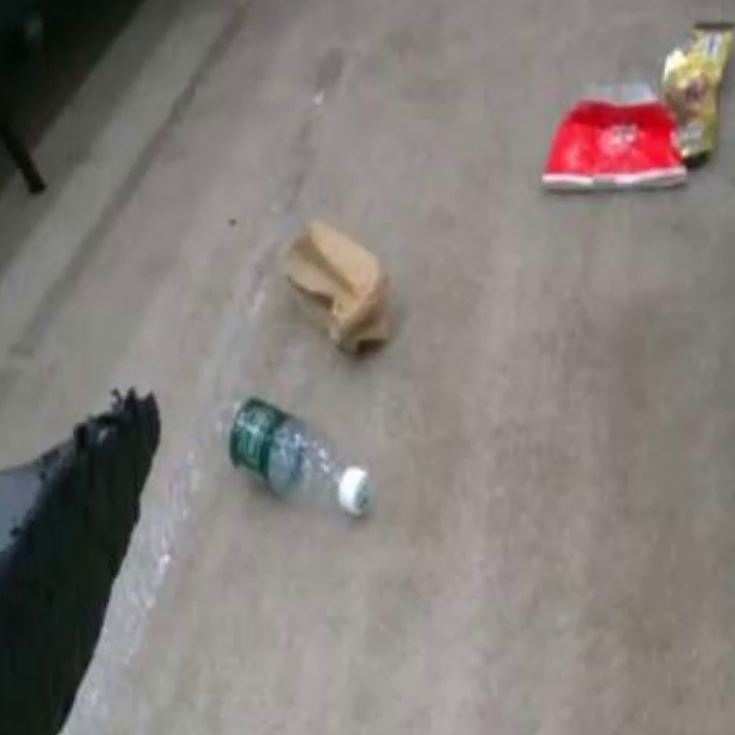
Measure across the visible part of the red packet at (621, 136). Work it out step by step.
Actual span ≈ 14.4 cm
Edges: (553, 140), (675, 134)
Apparent span = √((675 - 553)² + (140 - 134)²) = 122 px
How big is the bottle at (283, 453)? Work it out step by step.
Actual span ≈ 15.5 cm
Edges: (232, 416), (363, 512)
Apparent span = √((363 - 232)² + (512 - 416)²) = 162 px
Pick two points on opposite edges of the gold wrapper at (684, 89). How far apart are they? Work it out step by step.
Actual span ≈ 6.9 cm
Edges: (662, 86), (718, 95)
Apparent span = √((718 - 662)² + (95 - 86)²) = 57 px
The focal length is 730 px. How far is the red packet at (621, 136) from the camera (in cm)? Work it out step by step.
Distance from the camera = focal length · actual span / apparent span = 730 · 14.4 / 122 = 86.2 cm
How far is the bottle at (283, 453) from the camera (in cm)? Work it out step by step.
Distance from the camera = focal length · actual span / apparent span = 730 · 15.5 / 162 = 69.8 cm
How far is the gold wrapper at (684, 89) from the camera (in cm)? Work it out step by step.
Distance from the camera = focal length · actual span / apparent span = 730 · 6.9 / 57 = 88.4 cm
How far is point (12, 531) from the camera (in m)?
0.084
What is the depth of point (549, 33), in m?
1.133
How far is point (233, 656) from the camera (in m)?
0.657
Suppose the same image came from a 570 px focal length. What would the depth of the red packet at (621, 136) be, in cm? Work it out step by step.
Distance from the camera = focal length · actual span / apparent span = 570 · 14.4 / 122 = 67.3 cm
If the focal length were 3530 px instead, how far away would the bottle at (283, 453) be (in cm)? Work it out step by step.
Distance from the camera = focal length · actual span / apparent span = 3530 · 15.5 / 162 = 337.7 cm
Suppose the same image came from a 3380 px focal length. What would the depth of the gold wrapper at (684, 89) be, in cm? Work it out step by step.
Distance from the camera = focal length · actual span / apparent span = 3380 · 6.9 / 57 = 409.2 cm
